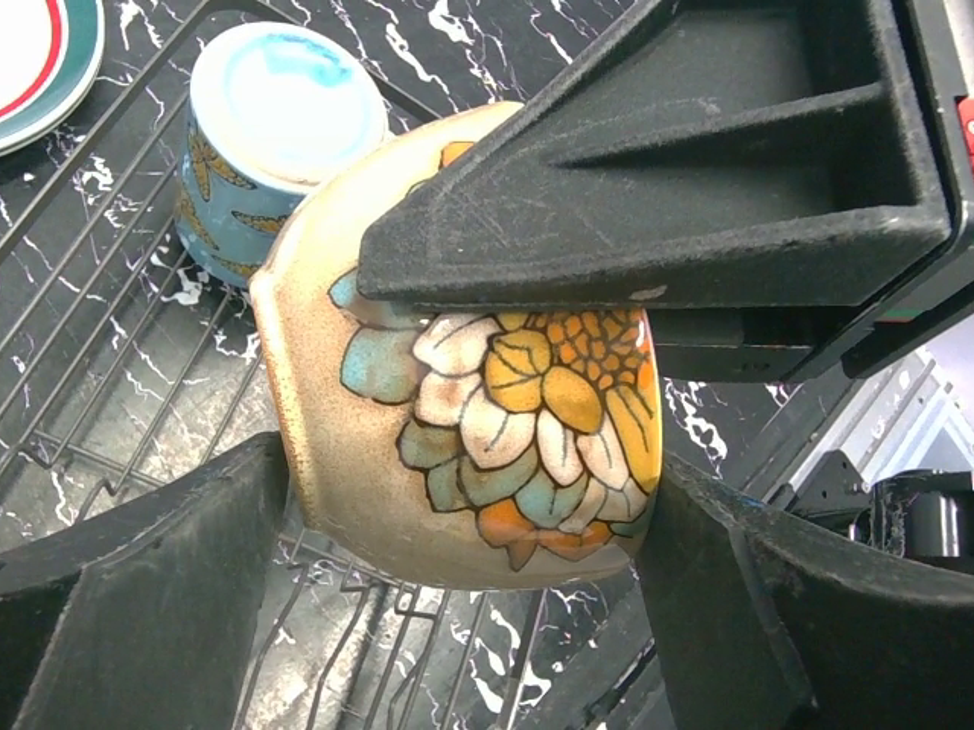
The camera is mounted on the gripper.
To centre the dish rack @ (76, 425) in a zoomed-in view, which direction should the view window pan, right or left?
Left.
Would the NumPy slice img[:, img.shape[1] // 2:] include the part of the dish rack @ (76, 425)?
No.
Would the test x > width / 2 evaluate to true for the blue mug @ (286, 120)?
No.
